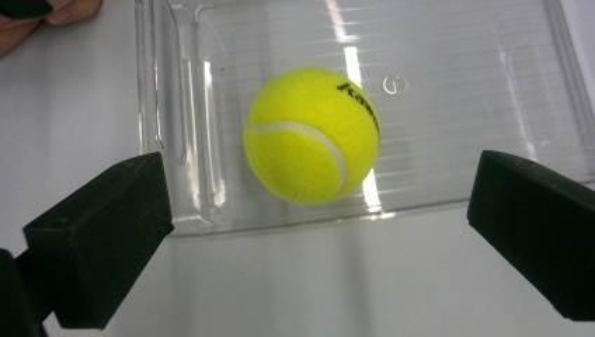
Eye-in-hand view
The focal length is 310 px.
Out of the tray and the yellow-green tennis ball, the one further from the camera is the tray.
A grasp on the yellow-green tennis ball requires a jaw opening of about 0.058 m.
